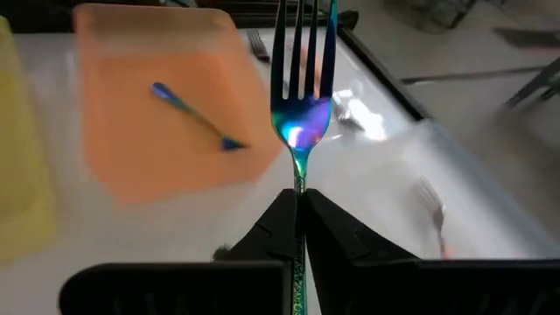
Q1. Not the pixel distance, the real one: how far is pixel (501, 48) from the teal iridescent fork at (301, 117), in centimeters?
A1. Roughly 415.5 centimeters.

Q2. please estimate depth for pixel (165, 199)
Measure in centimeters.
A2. Approximately 28.9 centimeters.

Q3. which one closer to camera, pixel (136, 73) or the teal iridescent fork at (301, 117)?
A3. That would be the teal iridescent fork at (301, 117).

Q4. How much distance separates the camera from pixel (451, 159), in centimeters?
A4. That's 37.7 centimeters.

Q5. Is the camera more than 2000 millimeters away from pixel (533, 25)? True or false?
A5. True

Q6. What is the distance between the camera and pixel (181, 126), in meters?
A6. Around 0.348 meters.

